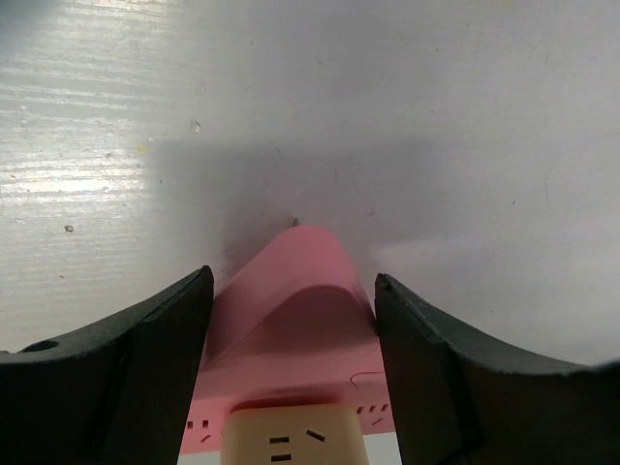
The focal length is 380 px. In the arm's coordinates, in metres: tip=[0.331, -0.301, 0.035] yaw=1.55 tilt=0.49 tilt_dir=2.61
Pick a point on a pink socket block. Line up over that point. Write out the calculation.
Pink socket block: pixel (294, 341)
Spot straight below the gripper: (293, 280)
Gap right in the picture ≈ -0.005 m
Gap up in the picture ≈ -0.012 m
Picture right, in the arm's axes = (cos(yaw), sin(yaw)) = (cos(1.55), sin(1.55)) = (0.021, 1.000)
Picture up, in the arm's axes = (-sin(yaw), cos(yaw)) = (-1.000, 0.021)
Move = gap right × picture right + gap up × picture up = -0.005 × (0.021, 1.000) + (-0.012) × (-1.000, 0.021) = (0.012, -0.005) m
Goal = tip + move = (0.331, -0.301) + (0.012, -0.005) = (0.343, -0.306) m
Length of the move = √(0.012² + (-0.005)²) = 0.013 m
Already lined up (within 0.02 m)? 0.013 < 0.02, so yes
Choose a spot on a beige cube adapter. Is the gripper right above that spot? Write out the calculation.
Beige cube adapter: pixel (302, 435)
Spot straight below the gripper: (293, 280)
Gap right in the picture ≈ -0.003 m
Gap up in the picture ≈ -0.053 m
Picture right, in the arm's axes = (cos(yaw), sin(yaw)) = (cos(1.55), sin(1.55)) = (0.021, 1.000)
Picture up, in the arm's axes = (-sin(yaw), cos(yaw)) = (-1.000, 0.021)
Move = gap right × picture right + gap up × picture up = -0.003 × (0.021, 1.000) + (-0.053) × (-1.000, 0.021) = (0.053, -0.004) m
Goal = tip + move = (0.331, -0.301) + (0.053, -0.004) = (0.384, -0.305) m
Length of the move = √(0.053² + (-0.004)²) = 0.053 m
Lined up (within 0.02 m)? 0.053 ≥ 0.02, so no
